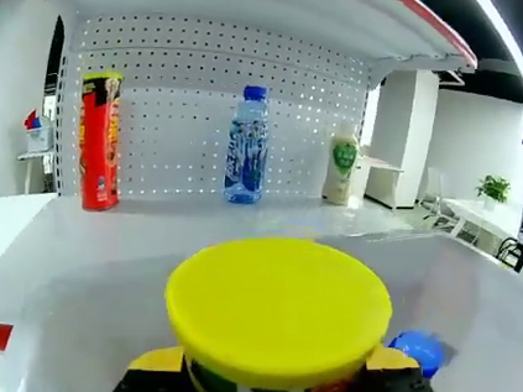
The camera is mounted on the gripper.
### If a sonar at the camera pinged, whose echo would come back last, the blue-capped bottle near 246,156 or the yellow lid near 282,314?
the blue-capped bottle

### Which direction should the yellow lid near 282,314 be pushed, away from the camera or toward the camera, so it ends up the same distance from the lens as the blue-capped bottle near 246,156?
away from the camera

